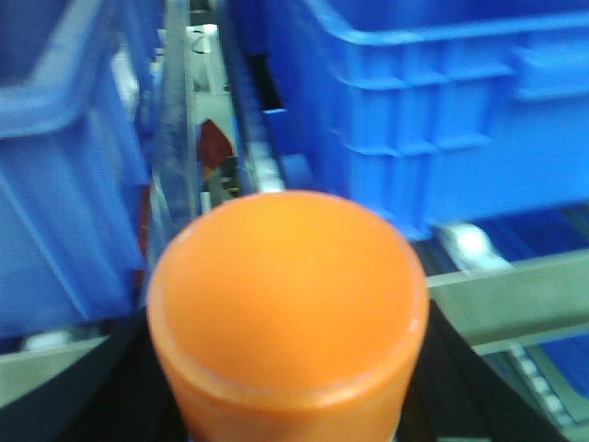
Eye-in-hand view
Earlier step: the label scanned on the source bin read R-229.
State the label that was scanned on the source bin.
The source bin's label read R-229.

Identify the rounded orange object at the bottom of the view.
It looks like an orange suction cup, likely the tip of the gripper.

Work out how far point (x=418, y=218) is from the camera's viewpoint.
0.336 m, roughly.

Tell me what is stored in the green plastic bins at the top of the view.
The plastic bins at the top are blue, not green, and their contents can't be made out.

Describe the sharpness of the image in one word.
Blurry

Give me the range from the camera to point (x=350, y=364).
It's roughly 0.069 m from the lens.

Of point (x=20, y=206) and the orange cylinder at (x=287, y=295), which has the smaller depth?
The closer one is the orange cylinder at (x=287, y=295).

